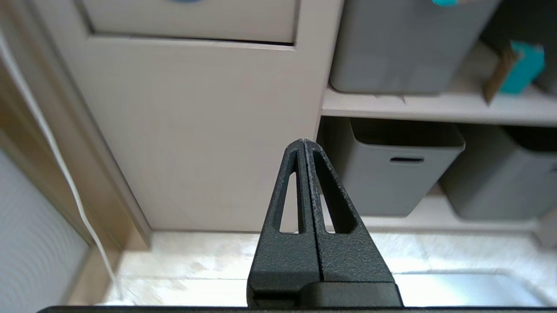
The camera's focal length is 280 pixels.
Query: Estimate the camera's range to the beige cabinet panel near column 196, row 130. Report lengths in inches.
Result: 21.2 inches
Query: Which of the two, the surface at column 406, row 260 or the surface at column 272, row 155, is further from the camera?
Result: The surface at column 406, row 260
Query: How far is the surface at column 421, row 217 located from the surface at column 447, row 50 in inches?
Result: 20.9 inches
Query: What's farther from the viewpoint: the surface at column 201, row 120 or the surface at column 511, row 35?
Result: The surface at column 511, row 35
